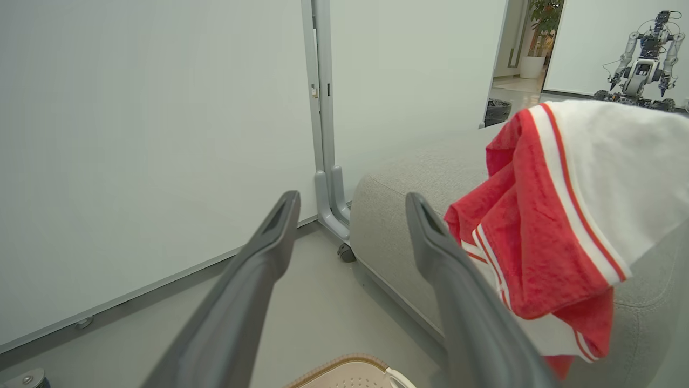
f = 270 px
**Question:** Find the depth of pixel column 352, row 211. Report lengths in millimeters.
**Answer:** 663 millimeters, roughly.

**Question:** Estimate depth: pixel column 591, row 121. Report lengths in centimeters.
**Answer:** I'd say 16.6 centimeters.

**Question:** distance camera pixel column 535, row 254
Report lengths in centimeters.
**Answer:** Roughly 16.8 centimeters from the viewpoint.

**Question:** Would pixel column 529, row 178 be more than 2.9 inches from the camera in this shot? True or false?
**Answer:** True.

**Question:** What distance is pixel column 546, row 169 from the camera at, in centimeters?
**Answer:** Pixel column 546, row 169 sits about 17.0 centimeters away.

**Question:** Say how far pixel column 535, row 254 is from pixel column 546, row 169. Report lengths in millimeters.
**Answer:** roughly 56 millimeters

